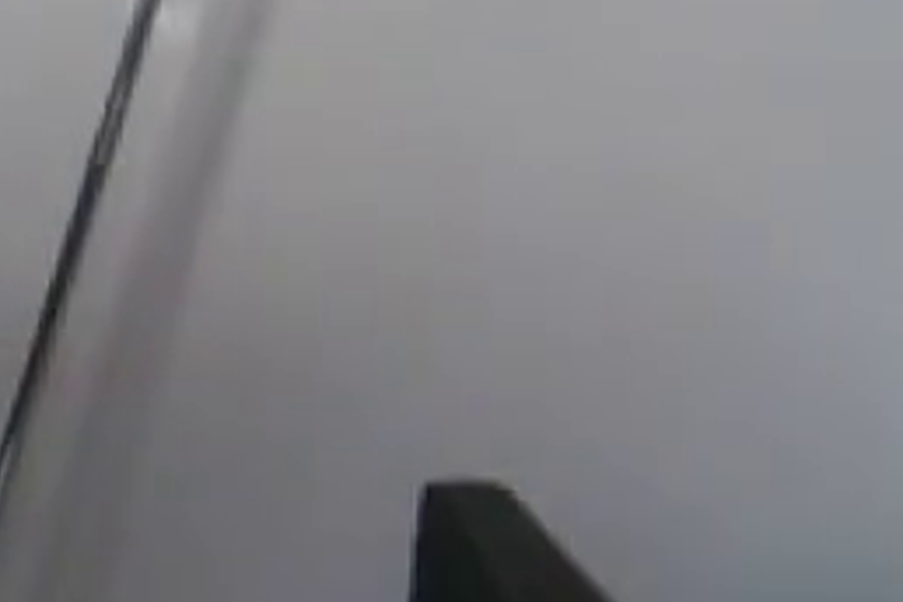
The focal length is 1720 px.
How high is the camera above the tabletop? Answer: 6.7 in
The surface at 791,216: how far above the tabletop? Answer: 0.0 in
